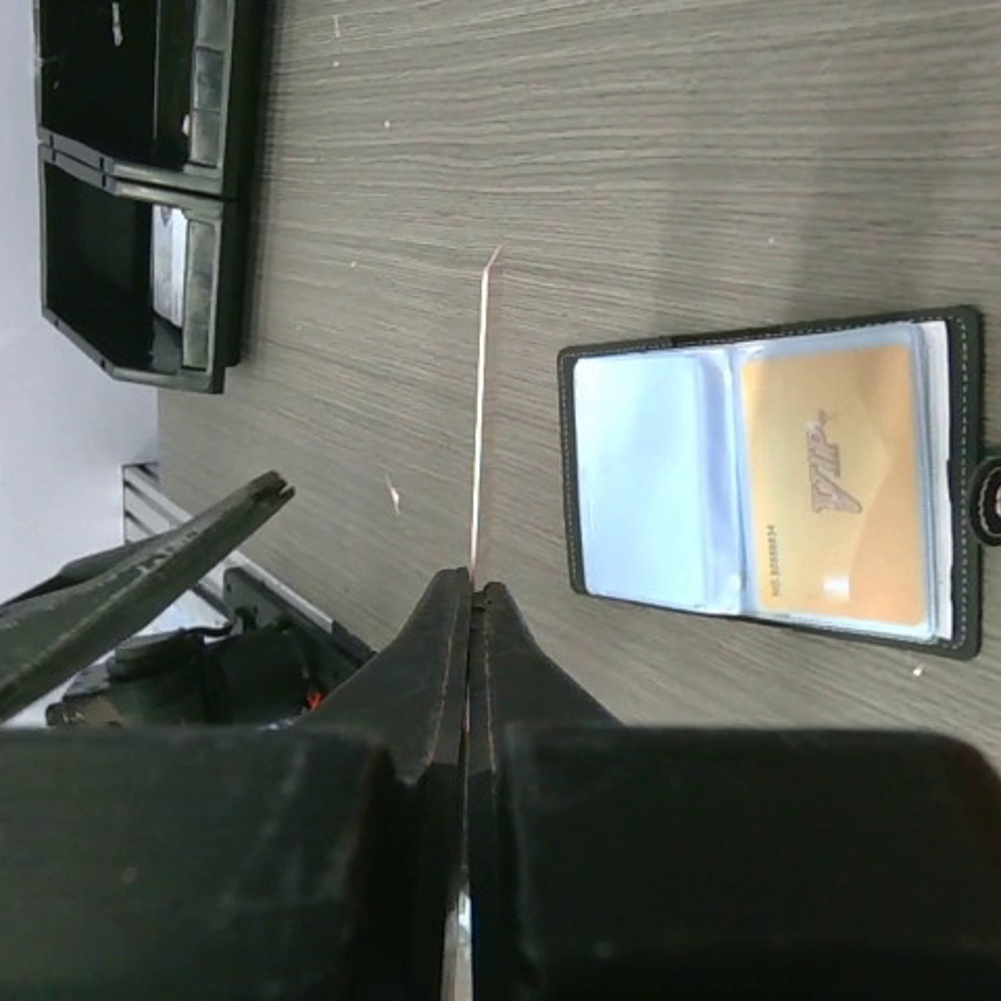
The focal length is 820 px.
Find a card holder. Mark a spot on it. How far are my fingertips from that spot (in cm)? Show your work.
Where the fingertips would meet: pixel (469, 598), depth ≈ 14.9 cm
Card holder: pixel (799, 478), depth ≈ 26.4 cm
Forward = object depth − fingertip depth = 26.4 − 14.9 = 11.5 cm
Right of the fingertips ≈ 10.5 cm
Down from the fingertips ≈ -2.5 cm
Total distance = √(forward² + right² + down²) = √(11.5² + 10.5² + (-2.5)²) = 15.8 cm
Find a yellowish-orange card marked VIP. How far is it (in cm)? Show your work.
Pixel: (831, 416)
Edge pixels: (827, 353), (843, 616)
Apparent size = √((843 − 827)² + (616 − 353)²) = 263 px
Physical size ≈ 8.3 cm
Distance from the camera = focal length × physical size ÷ apparent size = 820 × 8.3 ÷ 263 = 25.9 cm
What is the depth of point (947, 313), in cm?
22.8
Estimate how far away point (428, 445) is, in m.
0.414
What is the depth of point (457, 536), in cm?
40.9
